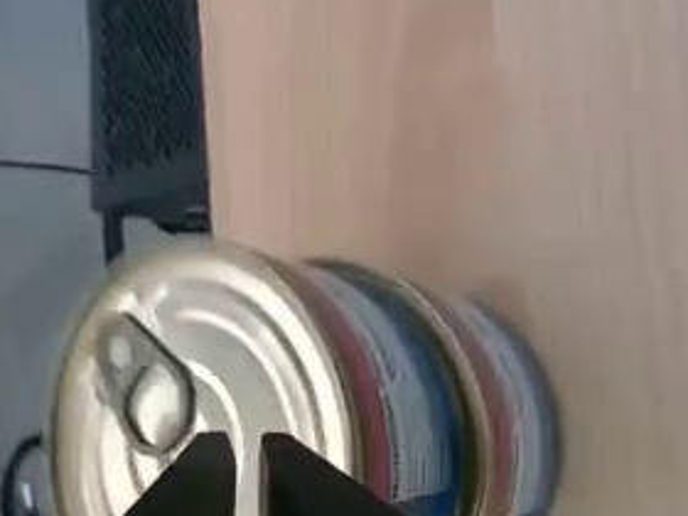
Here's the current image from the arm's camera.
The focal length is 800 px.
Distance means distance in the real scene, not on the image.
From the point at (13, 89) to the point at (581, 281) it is 201.7 cm.
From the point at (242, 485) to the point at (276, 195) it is 12.4 cm.
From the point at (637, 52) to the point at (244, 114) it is 11.6 cm.
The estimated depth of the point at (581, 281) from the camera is 19.4 cm.
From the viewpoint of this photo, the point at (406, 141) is 22.5 cm away.
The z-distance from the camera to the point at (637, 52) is 19.3 cm.
